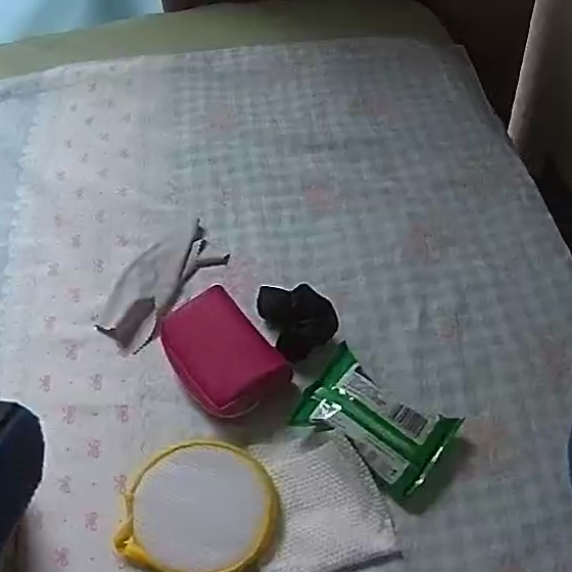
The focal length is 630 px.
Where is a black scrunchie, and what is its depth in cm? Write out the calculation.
Position in the image: (297, 319)
Edge pixels: (285, 288), (317, 351)
Span in the image = √((317 − 285)² + (351 − 288)²) = 71 px
Real span ≈ 5.7 cm
Distance = focal length × real span ÷ span in the image = 630 × 5.7 ÷ 71 = 50.6 cm
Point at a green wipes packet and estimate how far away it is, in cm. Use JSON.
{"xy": [379, 433], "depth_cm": 42.9}
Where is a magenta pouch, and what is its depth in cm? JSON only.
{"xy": [224, 351], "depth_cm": 47.5}
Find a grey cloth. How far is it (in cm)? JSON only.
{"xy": [152, 288], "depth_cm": 55.7}
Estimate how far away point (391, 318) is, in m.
0.532
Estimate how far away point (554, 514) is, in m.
0.409
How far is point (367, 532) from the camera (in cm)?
40.8
